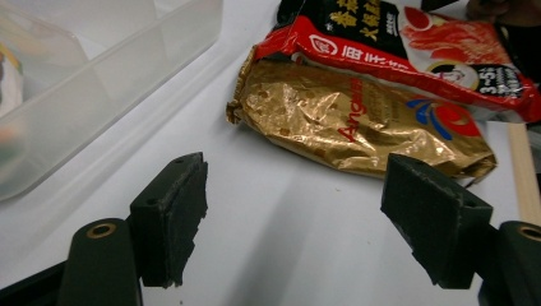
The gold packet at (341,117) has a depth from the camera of 18.0 centimeters.
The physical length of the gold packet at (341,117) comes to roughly 17.1 centimeters.
